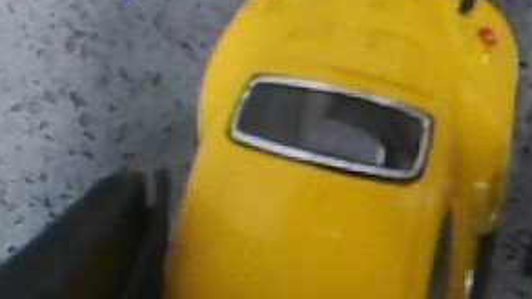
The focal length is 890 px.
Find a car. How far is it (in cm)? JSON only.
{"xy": [348, 179], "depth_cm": 10.8}
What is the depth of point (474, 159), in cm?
11.7
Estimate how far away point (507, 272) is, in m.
0.143
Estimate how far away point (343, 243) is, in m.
0.105
